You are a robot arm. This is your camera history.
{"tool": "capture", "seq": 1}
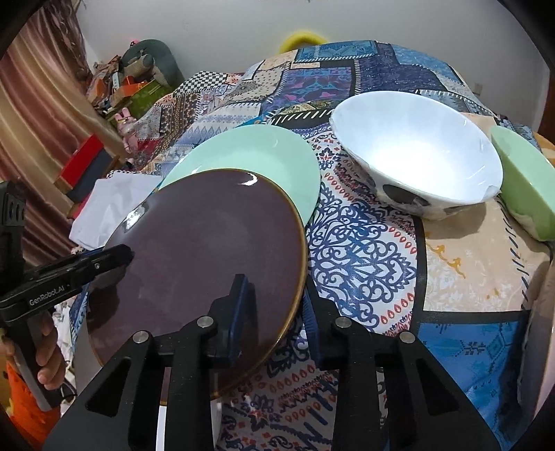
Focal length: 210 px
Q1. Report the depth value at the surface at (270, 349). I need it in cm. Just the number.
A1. 9.0

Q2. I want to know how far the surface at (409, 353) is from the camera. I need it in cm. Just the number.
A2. 5.4

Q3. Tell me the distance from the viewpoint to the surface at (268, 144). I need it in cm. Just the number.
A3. 21.5

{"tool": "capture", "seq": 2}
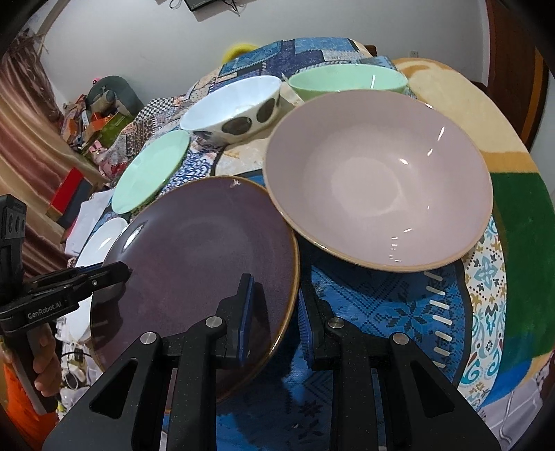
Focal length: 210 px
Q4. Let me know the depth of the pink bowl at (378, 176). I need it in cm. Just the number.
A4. 15.5

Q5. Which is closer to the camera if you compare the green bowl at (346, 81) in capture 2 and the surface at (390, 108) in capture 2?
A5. surface at (390, 108) in capture 2

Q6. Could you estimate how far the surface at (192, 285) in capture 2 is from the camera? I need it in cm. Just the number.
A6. 14.1

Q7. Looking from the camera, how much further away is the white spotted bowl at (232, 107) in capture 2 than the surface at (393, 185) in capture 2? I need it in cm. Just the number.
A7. 13.8

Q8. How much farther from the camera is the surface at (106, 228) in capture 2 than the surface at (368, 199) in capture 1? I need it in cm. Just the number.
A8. 11.9

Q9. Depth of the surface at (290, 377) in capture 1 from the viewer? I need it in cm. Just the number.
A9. 10.2

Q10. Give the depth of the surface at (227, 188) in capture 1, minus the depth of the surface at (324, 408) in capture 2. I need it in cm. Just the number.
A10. 8.2

